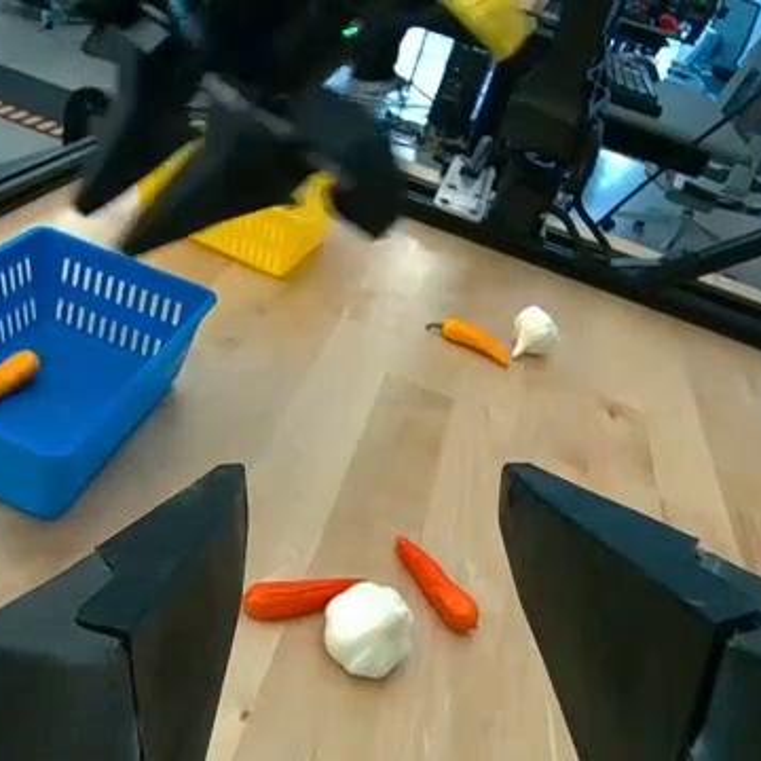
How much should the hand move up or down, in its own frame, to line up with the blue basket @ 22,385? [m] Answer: 0.066 metres down
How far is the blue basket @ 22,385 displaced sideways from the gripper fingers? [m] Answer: 0.163 metres to the left
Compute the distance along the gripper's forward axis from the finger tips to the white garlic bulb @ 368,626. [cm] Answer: 12.6 centimetres
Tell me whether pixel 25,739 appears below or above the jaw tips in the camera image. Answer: below
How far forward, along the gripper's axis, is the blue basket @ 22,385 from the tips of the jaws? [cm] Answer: 24.0 centimetres
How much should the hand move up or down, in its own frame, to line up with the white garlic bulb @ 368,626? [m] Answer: 0.126 metres down
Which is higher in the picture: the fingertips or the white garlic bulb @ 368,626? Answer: the fingertips
